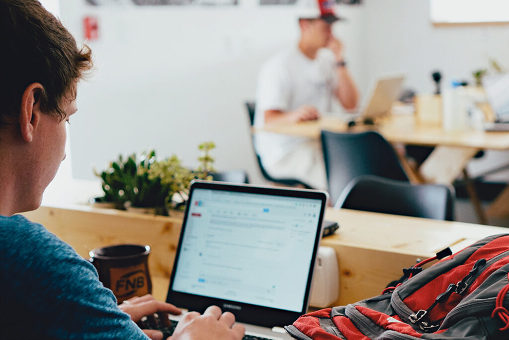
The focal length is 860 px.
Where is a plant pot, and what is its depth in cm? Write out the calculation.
Pixel: (148, 210)
Endpoints: (126, 208), (167, 211)
Span in pixels = √((167 - 126)² + (211 - 208)²) = 41 px
Actual span ≈ 9.9 cm
Distance from the camera = focal length · actual span / span in pixels = 860 · 9.9 / 41 = 207.7 cm
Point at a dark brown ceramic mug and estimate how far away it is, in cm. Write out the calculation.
Pixel: (124, 270)
Endpoints: (95, 249), (151, 291)
Span in pixels = √((151 - 95)² + (291 - 249)²) = 70 px
Actual span ≈ 14.3 cm
Distance from the camera = focal length · actual span / span in pixels = 860 · 14.3 / 70 = 175.7 cm
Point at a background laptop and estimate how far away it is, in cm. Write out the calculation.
Pixel: (378, 99)
Endpoints: (352, 123), (403, 75)
Span in pixels = √((403 - 352)² + (123 - 75)²) = 70 px
Actual span ≈ 30.9 cm
Distance from the camera = focal length · actual span / span in pixels = 860 · 30.9 / 70 = 379.6 cm
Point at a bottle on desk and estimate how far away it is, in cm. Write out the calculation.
Pixel: (455, 108)
Endpoints: (454, 130), (456, 82)
Span in pixels = √((456 - 454)² + (130 - 82)²) = 48 px
Actual span ≈ 19.7 cm
Distance from the camera = focal length · actual span / span in pixels = 860 · 19.7 / 48 = 353.0 cm
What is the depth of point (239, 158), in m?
4.950
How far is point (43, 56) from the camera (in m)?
1.314
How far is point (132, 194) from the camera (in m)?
2.053
